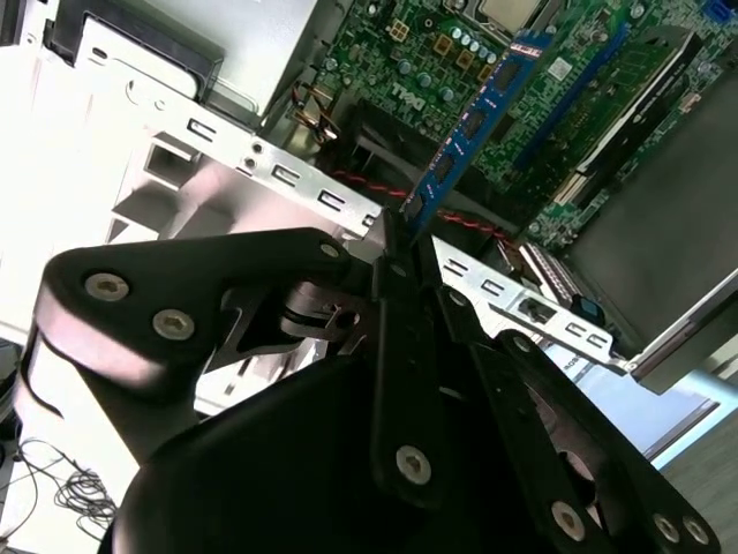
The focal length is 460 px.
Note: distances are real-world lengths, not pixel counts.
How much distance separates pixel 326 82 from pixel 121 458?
30.0cm

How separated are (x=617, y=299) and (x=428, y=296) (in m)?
0.242

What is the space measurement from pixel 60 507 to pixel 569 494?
2183 mm

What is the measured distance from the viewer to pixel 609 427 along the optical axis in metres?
0.104

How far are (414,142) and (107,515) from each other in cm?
205.1

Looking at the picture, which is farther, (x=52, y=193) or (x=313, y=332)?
(x=52, y=193)

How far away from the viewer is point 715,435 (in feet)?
5.773

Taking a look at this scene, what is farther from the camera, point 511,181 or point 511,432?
point 511,181

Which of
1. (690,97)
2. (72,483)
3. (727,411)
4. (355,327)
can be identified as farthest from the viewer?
(72,483)

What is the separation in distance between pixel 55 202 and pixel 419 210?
361 mm

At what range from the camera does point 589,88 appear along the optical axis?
298 mm

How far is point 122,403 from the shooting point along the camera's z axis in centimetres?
7.1

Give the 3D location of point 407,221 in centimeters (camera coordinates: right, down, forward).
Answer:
(1.4, -1.8, 15.6)

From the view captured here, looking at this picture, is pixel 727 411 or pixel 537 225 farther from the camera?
pixel 727 411

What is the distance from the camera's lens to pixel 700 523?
87 mm

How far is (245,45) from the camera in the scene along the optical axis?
0.181m

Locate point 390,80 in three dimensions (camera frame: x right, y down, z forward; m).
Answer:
(0.016, -0.135, 0.319)

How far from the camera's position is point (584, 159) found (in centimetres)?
27.7

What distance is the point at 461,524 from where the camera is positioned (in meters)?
0.068

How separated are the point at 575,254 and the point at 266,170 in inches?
11.10

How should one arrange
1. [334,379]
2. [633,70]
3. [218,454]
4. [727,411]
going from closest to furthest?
[218,454], [334,379], [633,70], [727,411]

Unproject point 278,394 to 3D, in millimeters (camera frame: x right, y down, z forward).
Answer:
(-15, 20, 77)

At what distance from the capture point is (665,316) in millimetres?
273
